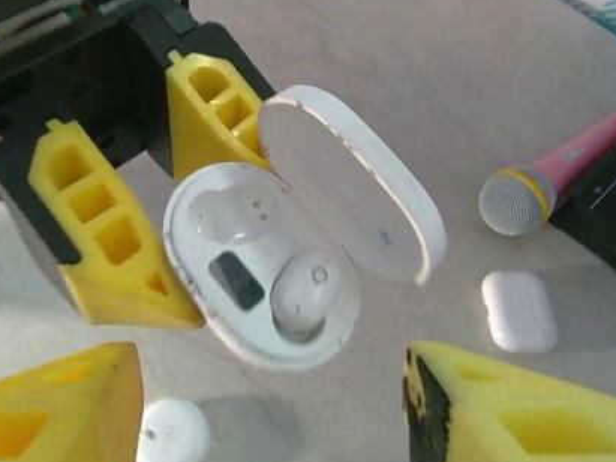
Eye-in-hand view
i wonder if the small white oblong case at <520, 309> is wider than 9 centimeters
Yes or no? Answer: no
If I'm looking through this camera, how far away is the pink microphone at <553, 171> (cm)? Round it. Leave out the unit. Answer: 46
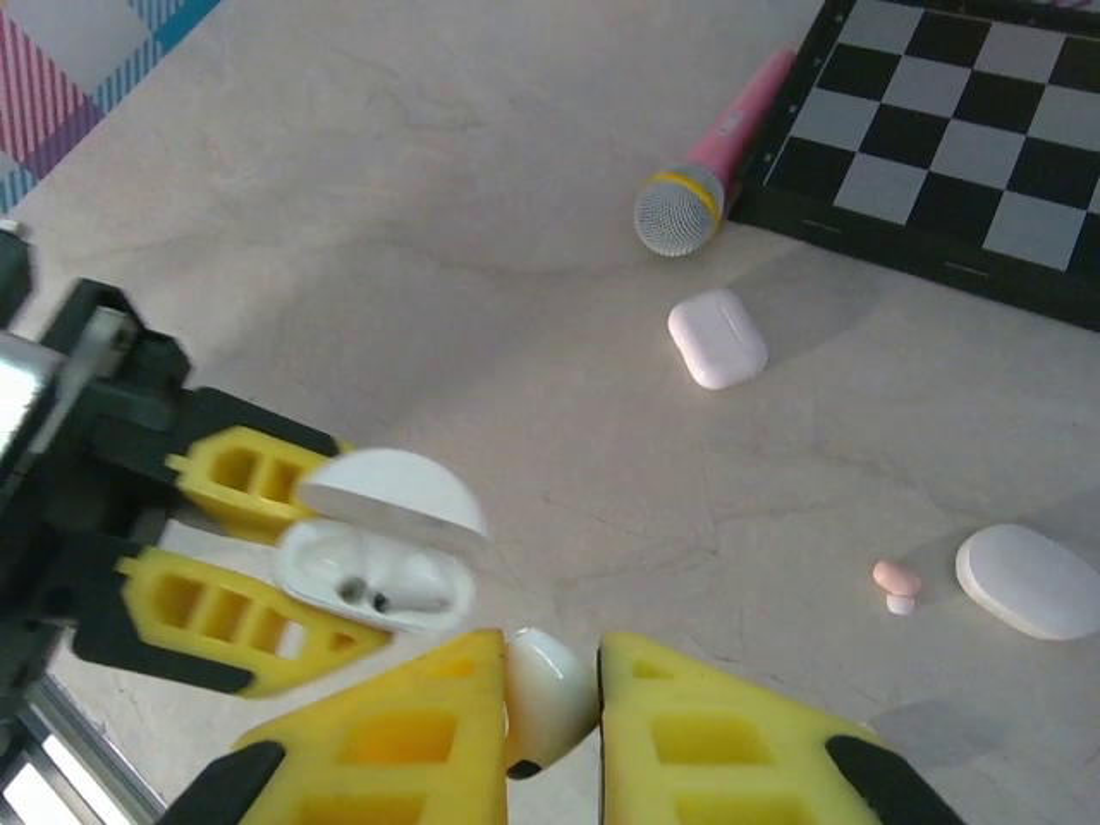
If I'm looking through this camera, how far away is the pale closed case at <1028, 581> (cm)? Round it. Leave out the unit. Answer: 31
